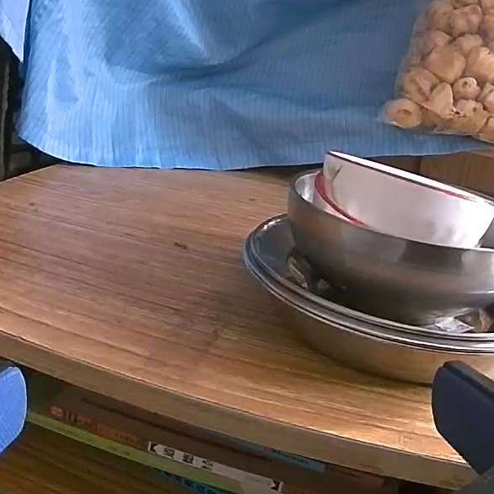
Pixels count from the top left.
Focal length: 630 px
**Question:** Scanning the photo from its left edge to its right, does the centre come before or after the snack bag at <481, 69>?
**Answer:** before

**Question:** If the robot kept only the right half of the image, would the snack bag at <481, 69> still be visible?
**Answer:** yes

